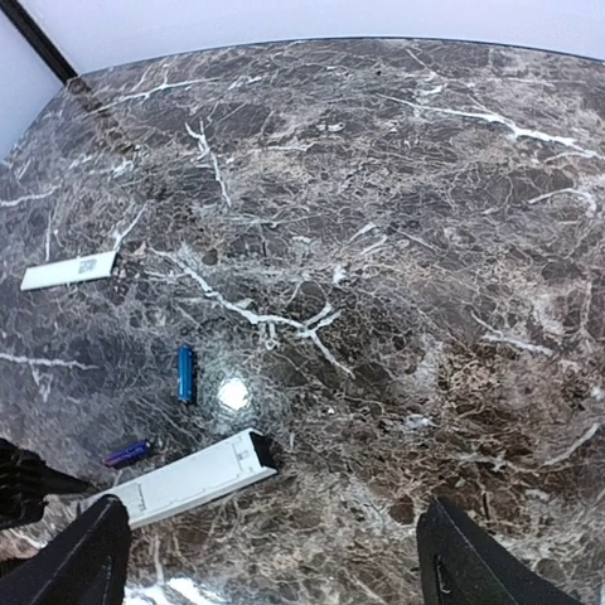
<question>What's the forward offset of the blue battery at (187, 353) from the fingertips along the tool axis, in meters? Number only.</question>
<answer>0.210</answer>
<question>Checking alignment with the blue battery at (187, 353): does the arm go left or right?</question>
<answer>left</answer>
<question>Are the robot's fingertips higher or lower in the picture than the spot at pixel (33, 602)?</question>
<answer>higher</answer>
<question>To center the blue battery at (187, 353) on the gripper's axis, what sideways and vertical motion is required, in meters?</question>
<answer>0.067 to the left, then 0.084 down</answer>
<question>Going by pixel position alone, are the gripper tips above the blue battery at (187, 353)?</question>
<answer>no</answer>
